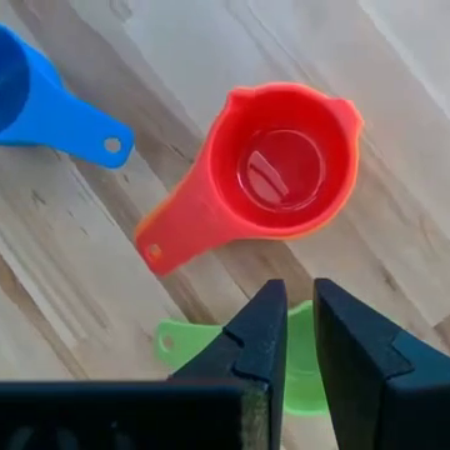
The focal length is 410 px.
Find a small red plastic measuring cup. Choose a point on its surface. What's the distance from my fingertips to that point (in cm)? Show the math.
Where the fingertips would meet: at (302, 296), depth ≈ 10.9 cm
Small red plastic measuring cup: at (265, 186), depth ≈ 26.8 cm
Forward = object depth − fingertip depth = 26.8 − 10.9 = 15.9 cm
Right of the fingertips ≈ -0.9 cm
Down from the fingertips ≈ -4.5 cm
Distance = √(forward² + right² + down²) = √(15.9² + (-0.9)² + (-4.5)²) = 16.5 cm
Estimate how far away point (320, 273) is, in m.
0.277
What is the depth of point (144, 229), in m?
0.247
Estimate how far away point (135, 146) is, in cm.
28.9
